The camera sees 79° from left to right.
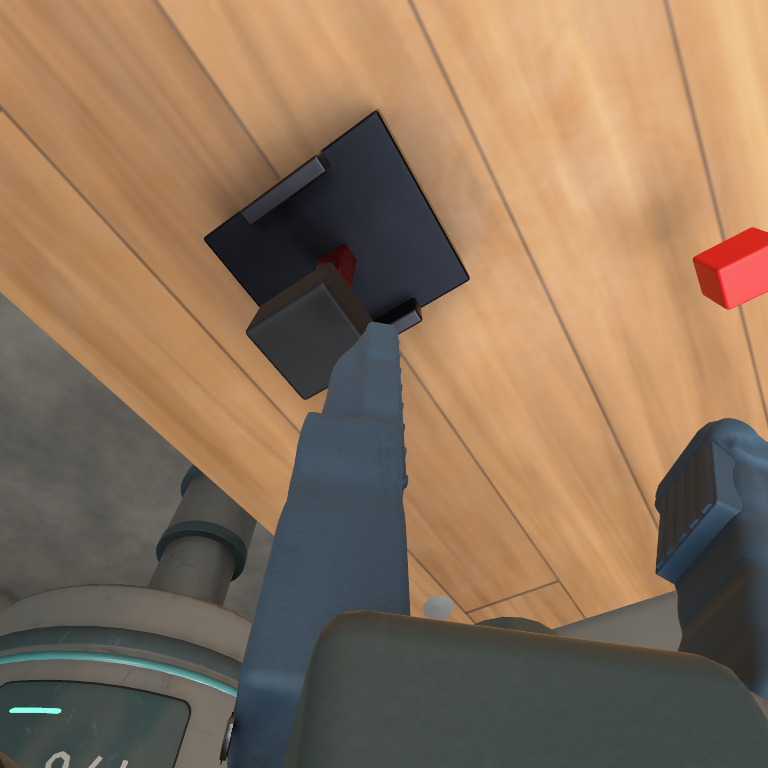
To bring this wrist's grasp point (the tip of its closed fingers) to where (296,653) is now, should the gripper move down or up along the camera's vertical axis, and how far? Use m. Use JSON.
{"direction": "down", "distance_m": 0.036}

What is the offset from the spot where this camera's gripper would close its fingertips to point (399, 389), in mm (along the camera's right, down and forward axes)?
(2, 6, -38)

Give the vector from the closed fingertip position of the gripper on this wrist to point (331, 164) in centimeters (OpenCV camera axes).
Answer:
(-3.1, -11.8, 10.6)

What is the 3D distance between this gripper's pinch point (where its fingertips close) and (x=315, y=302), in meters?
0.047

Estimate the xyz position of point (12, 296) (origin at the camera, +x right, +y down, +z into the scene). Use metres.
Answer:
(-0.283, -0.067, 0.351)

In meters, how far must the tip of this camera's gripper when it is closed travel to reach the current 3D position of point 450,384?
0.246

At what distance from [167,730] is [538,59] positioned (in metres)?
0.524

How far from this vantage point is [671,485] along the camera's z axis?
0.141 metres

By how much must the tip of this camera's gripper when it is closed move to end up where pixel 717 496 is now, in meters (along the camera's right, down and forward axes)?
(0.075, 0.030, -0.044)

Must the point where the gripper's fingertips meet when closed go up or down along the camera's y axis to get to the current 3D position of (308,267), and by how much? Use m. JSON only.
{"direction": "up", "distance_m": 0.068}

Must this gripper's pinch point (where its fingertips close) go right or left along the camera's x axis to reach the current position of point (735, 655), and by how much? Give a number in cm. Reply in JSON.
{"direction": "right", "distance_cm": 5.8}

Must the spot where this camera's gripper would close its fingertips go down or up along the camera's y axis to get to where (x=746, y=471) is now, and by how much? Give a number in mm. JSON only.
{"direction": "down", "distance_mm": 26}

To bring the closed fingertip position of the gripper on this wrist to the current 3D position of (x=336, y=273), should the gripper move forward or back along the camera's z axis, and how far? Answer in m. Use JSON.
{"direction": "forward", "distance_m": 0.043}

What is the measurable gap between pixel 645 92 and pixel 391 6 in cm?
16.0

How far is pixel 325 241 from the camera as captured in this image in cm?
27.9

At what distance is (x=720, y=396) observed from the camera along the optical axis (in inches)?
15.60

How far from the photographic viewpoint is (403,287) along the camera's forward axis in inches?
11.57

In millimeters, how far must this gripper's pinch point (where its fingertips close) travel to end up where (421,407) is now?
256

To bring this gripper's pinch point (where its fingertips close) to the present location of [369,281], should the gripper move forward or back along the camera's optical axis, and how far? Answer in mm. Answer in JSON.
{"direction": "forward", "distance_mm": 141}

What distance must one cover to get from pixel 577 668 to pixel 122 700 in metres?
0.442
